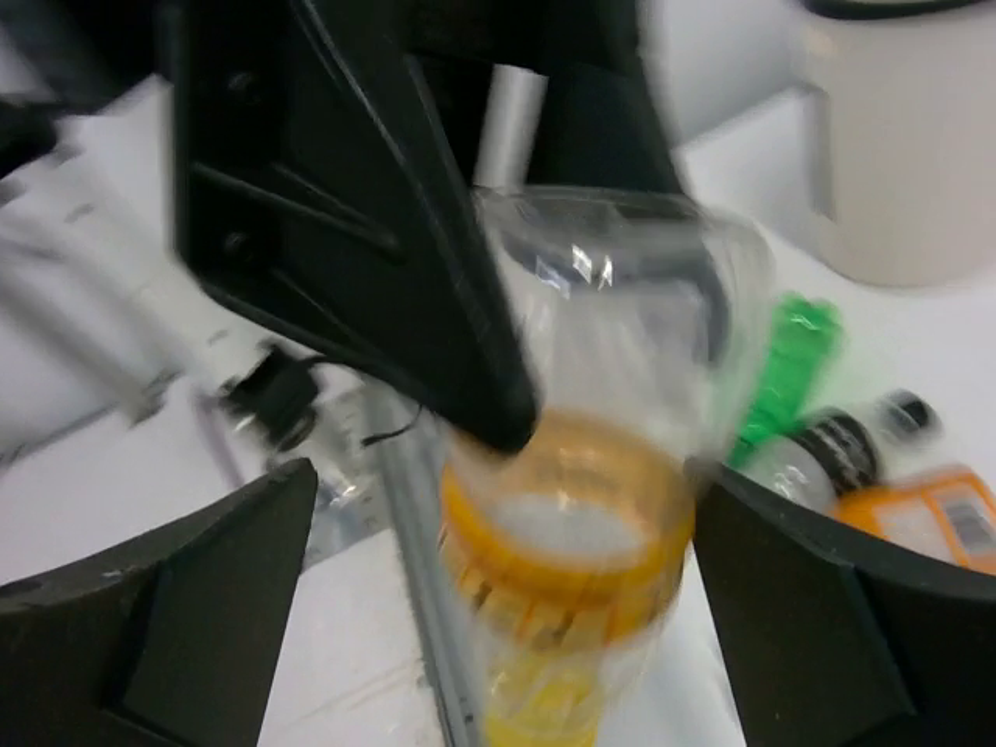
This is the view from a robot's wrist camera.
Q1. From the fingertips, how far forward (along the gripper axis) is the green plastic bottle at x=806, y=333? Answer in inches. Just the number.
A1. 10.3

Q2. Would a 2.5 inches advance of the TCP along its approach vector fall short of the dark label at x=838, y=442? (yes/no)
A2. Yes

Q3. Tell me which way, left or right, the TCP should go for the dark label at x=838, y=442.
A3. right

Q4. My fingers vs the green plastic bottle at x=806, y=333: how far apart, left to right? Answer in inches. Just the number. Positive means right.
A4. 9.5

